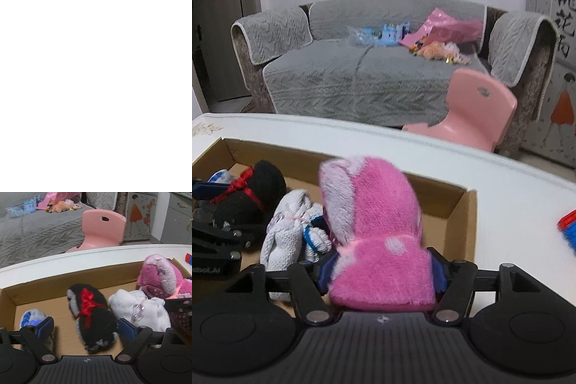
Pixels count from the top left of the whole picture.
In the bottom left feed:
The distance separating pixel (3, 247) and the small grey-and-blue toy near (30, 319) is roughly 869 millimeters.
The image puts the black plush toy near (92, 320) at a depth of 124 millimeters.
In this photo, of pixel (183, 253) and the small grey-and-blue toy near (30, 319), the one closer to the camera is the small grey-and-blue toy near (30, 319).
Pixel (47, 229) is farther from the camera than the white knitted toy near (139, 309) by 607 millimeters.
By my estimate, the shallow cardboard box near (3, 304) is 149 millimeters from the camera.
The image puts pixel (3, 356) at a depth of 48 millimeters.
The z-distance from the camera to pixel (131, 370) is 51 millimeters.
